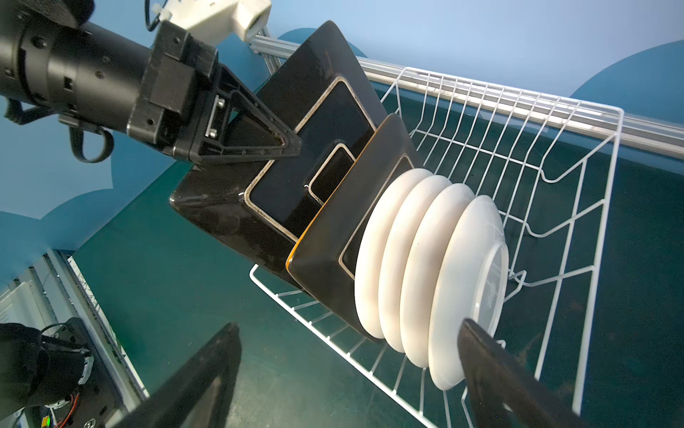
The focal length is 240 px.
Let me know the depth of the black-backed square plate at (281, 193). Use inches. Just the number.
8.5
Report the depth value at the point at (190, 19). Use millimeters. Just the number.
184
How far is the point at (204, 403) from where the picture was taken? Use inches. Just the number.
3.1
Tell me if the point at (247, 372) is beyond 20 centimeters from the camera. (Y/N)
Y
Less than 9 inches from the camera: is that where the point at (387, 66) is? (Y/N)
N
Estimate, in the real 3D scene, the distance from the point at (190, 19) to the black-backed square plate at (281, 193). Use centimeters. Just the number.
14.3
